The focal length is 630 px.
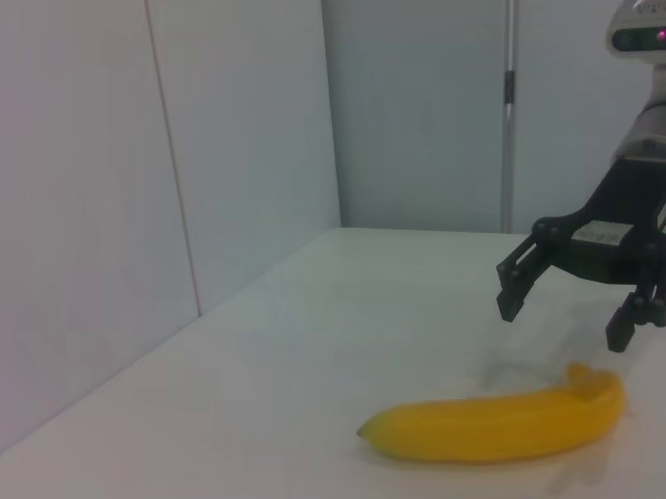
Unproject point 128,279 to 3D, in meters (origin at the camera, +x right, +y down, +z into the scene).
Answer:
(-0.175, 0.023, 0.564)

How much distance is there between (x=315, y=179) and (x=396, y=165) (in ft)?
0.413

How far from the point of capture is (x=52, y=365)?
19.49 inches

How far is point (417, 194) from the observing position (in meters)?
0.930

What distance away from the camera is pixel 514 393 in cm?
47.6

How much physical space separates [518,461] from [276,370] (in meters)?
0.219

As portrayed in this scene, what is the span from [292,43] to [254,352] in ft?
1.391

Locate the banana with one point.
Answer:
(498,423)

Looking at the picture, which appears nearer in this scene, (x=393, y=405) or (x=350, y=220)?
(x=393, y=405)

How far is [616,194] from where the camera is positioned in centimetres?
44.3

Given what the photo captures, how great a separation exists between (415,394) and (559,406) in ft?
0.369

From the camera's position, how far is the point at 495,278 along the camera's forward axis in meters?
0.699

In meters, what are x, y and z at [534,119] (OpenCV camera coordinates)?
(0.270, -0.174, 0.828)

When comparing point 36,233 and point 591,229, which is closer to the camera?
point 591,229

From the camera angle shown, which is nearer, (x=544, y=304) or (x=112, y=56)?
(x=112, y=56)

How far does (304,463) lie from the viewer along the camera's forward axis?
42.0 cm

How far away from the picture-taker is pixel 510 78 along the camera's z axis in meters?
0.824

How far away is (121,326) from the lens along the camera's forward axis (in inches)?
22.06
